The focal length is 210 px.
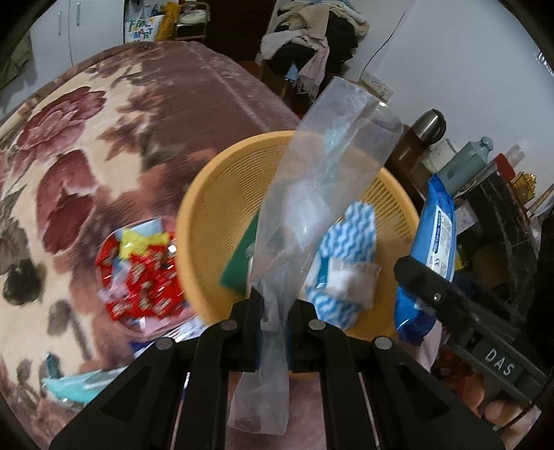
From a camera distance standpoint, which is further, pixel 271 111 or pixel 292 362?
pixel 271 111

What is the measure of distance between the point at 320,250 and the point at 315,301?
71 mm

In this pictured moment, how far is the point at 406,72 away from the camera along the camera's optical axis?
824 mm

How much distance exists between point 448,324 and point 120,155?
468 millimetres

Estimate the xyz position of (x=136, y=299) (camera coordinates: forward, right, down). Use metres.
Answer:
(0.183, -0.147, 0.072)

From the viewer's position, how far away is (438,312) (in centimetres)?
8.4

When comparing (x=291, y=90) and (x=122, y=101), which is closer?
(x=122, y=101)

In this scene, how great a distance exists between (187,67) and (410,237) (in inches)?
28.43

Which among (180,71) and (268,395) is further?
(180,71)

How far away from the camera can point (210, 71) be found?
478 mm

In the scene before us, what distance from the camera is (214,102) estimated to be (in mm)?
399

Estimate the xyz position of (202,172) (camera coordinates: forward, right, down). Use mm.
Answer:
(206, -77, -60)

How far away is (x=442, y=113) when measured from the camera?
2.532 ft

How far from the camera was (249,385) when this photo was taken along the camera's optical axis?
10.2 cm

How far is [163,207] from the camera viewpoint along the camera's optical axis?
269 mm

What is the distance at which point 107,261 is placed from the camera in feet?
0.65

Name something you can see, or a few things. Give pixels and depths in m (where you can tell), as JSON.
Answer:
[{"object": "clear plastic bag", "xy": [311, 194]}, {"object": "blue-and-white wavy cloth", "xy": [350, 238], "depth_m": 0.301}, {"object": "teal packet", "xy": [72, 383]}, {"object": "orange mesh basket", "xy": [222, 207]}, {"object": "small white packet", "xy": [353, 280], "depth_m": 0.235}, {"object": "floral blanket", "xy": [69, 166]}]

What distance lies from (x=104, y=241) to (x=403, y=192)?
1.258 ft
